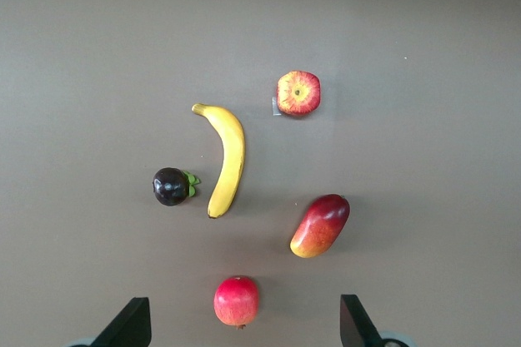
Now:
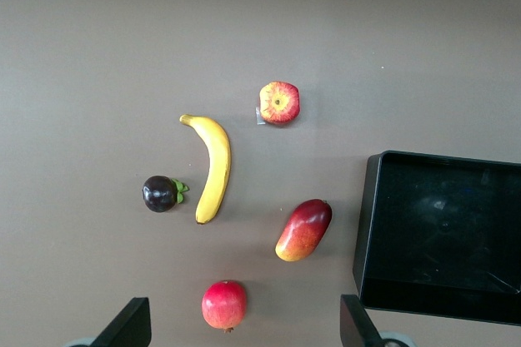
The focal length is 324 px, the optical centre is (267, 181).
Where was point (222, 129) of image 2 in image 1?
[237, 120]
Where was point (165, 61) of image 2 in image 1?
[177, 47]
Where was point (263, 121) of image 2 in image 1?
[280, 112]
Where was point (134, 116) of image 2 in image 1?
[143, 105]
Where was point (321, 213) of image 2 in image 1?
[339, 209]
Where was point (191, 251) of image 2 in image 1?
[202, 246]
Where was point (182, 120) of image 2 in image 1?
[194, 109]
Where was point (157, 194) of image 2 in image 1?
[168, 187]
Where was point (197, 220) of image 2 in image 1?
[210, 214]
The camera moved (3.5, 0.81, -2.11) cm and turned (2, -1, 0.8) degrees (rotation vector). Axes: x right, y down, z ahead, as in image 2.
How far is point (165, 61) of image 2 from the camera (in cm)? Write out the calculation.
Match in image 1: (177, 47)
Lens distortion: small
With the camera's turn undone = (177, 47) rotated by (-2, 1, -0.8) degrees = (182, 62)
Shift in x = 182 - 165 = 17 px
Pixels from centre = 182 - 267 = -85 px
Depth = (focal length * move right - pixels from centre * move ahead) / shift = (324 * 3.5 - (-85) * (-2.11)) / 17 = (1134 - 179.35) / 17 = 954.65 / 17 = 56.2 cm
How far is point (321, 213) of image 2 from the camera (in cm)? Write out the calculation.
Match in image 1: (339, 209)
Lens distortion: small
With the camera's turn undone = (339, 209) rotated by (-2, 1, -0.8) degrees = (346, 220)
Shift in x = 346 - 321 = 25 px
Pixels from centre = 346 - 267 = 79 px
Depth = (focal length * move right - pixels from centre * move ahead) / shift = (324 * 3.5 - 79 * (-2.11)) / 25 = (1134 - (-166.69)) / 25 = 1300.69 / 25 = 52.0 cm
